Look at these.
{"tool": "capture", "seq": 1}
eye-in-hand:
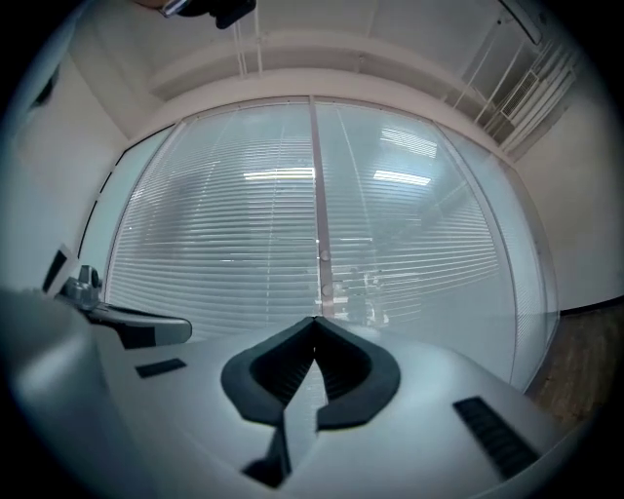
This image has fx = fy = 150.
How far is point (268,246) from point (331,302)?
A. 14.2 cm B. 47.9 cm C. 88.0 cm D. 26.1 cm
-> D
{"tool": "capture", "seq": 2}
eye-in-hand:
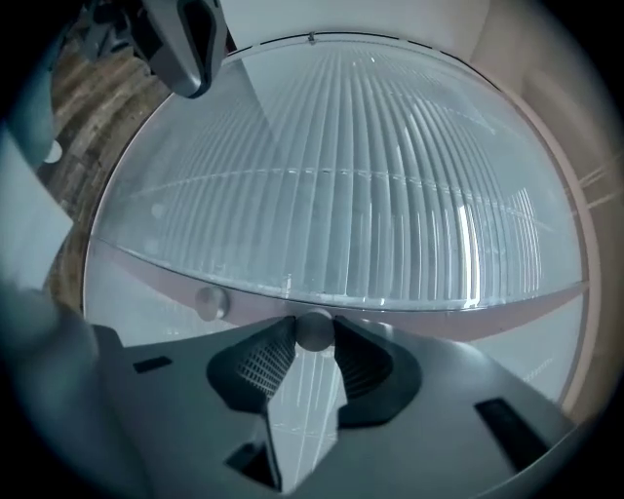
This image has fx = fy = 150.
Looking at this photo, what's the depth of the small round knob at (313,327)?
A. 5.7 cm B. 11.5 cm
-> B
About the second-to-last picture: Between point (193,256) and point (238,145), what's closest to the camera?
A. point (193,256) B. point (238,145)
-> A
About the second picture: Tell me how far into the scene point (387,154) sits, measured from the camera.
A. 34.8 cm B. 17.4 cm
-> B
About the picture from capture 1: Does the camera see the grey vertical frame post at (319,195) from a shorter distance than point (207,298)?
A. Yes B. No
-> B
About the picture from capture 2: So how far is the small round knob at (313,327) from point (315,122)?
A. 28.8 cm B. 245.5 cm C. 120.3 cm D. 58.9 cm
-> A
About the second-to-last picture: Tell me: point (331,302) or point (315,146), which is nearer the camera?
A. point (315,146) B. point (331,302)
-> B
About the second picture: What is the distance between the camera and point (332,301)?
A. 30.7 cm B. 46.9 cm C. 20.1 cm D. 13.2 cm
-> D
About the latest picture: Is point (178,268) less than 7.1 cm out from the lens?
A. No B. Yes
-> A
